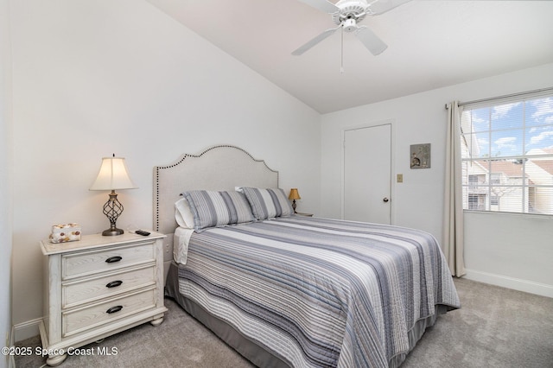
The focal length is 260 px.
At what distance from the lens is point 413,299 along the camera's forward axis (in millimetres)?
1717

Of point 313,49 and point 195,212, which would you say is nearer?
point 195,212

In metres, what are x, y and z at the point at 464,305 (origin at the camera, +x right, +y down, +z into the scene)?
(1.80, 1.16, 2.49)

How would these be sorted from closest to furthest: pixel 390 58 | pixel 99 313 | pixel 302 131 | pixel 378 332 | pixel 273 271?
1. pixel 378 332
2. pixel 273 271
3. pixel 99 313
4. pixel 390 58
5. pixel 302 131

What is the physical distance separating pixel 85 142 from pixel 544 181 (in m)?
4.55

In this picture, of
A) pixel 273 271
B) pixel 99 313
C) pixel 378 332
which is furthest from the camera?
pixel 99 313

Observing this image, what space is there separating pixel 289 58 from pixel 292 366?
10.3 ft

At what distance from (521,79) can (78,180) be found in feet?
15.0

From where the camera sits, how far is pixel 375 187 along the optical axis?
4035 mm

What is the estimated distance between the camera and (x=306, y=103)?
174 inches

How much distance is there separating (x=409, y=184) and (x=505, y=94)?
1442 mm

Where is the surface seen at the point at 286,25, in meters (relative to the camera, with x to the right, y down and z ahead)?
(0.10, -1.62, 2.66)

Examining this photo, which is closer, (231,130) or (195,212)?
(195,212)

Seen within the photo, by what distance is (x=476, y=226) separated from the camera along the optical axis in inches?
124

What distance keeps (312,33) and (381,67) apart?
102cm

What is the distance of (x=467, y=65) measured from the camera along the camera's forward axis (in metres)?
2.85

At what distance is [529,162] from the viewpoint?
2850 millimetres

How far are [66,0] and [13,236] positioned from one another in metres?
1.96

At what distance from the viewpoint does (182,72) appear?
2.94m

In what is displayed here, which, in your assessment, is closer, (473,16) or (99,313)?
(99,313)

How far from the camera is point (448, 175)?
3.24 meters

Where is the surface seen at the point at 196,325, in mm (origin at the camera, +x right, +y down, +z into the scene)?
(-654, 1155, 2131)

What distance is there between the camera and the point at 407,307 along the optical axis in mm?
1658
